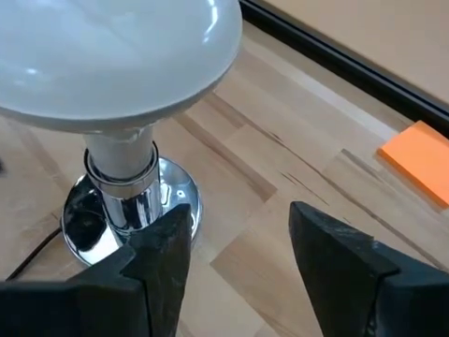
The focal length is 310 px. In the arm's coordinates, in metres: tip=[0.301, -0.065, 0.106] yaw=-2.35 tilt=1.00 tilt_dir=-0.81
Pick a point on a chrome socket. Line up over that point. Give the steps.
Chrome socket: pixel (130, 217)
Spot straight below the gripper: (221, 301)
Error right in the image ≈ -0.059 m
Error up in the image ≈ 0.036 m
Image right, in the arm's axes = (cos(yaw), sin(yaw)) = (cos(-2.35), sin(-2.35)) = (-0.703, -0.711)
Image up, in the arm's axes = (-sin(yaw), cos(yaw)) = (0.711, -0.703)
Move = error right * image right + error up * image up = -0.059 * (-0.703, -0.711) + 0.036 * (0.711, -0.703) = (0.067, 0.017) m
Goal = tip + move = (0.301, -0.065) + (0.067, 0.017) = (0.368, -0.048) m
Distance to move = sqrt(0.067^2 + 0.017^2) = 0.069 m
Lined up to begin with (within 0.02 m)? 0.069 >= 0.02, so no
